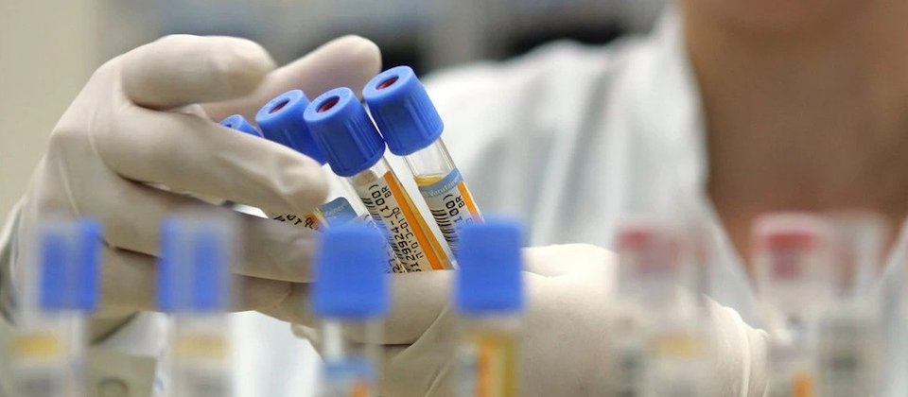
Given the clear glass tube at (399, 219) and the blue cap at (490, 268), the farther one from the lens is the clear glass tube.
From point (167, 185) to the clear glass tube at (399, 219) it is 7.0 cm.
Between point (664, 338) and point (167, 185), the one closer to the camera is point (664, 338).
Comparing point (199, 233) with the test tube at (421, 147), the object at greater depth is the test tube at (421, 147).
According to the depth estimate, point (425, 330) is 45.1 cm from the camera.
